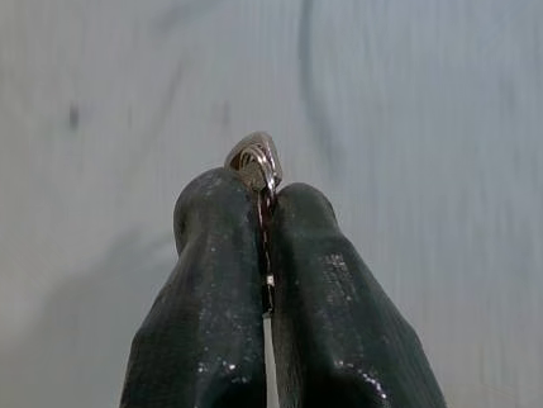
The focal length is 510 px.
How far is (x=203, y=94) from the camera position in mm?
175

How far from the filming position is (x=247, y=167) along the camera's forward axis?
12.6 cm

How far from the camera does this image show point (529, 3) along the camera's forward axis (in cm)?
11.1

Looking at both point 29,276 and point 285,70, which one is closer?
point 285,70

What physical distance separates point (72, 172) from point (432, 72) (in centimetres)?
17.1

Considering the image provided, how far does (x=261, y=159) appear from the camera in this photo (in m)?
0.130

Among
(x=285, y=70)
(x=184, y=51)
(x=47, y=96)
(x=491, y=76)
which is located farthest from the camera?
(x=47, y=96)

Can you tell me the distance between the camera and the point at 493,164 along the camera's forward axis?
0.115 m

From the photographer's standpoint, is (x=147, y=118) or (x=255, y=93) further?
(x=147, y=118)

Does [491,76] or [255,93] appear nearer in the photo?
[491,76]

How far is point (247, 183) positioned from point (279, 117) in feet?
0.140

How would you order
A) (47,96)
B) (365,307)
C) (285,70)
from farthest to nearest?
(47,96) > (285,70) > (365,307)

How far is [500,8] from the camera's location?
0.377ft

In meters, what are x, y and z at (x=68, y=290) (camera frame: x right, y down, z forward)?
(-0.093, 0.040, 0.234)

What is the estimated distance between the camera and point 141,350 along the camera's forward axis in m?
0.064

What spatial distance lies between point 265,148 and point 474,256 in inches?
2.21

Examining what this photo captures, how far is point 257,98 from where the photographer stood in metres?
0.159

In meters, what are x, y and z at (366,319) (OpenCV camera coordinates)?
(0.012, 0.014, 0.065)

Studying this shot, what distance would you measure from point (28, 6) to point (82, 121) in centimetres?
9.7

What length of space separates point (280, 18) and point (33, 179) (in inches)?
6.82

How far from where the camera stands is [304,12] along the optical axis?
14.7cm

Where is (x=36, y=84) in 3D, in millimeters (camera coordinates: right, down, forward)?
(-124, -64, 265)

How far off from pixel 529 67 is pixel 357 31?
4.4cm
